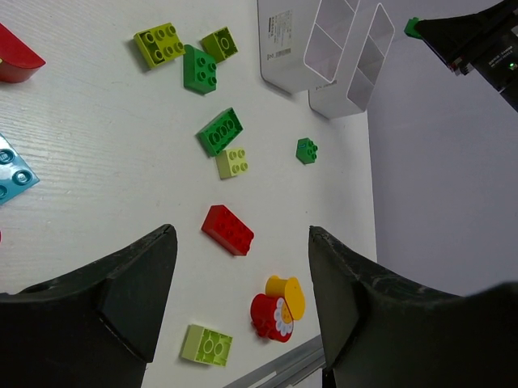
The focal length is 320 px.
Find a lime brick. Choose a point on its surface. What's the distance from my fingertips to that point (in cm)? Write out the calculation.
Where the fingertips would meet: pixel (241, 232), depth ≈ 14.9 cm
Lime brick: pixel (218, 44), depth ≈ 37.0 cm
Ahead = object depth − fingertip depth = 37.0 − 14.9 = 22.1 cm
Right of the fingertips ≈ -3.4 cm
Down from the fingertips ≈ -19.6 cm
Total distance = √(ahead² + right² + down²) = √(22.1² + (-3.4)² + (-19.6)²) = 29.7 cm
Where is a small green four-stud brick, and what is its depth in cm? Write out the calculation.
Location: (306, 149)
Edge pixels: (305, 163), (308, 138)
Size in pixels = √((308 − 305)² + (163 − 138)²) = 25 px
Actual size ≈ 4.1 cm
Depth = focal length × actual size ÷ size in pixels = 320 × 4.1 ÷ 25 = 52.5 cm
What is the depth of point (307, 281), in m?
0.520
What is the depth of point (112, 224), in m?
0.272
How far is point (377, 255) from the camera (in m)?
0.856
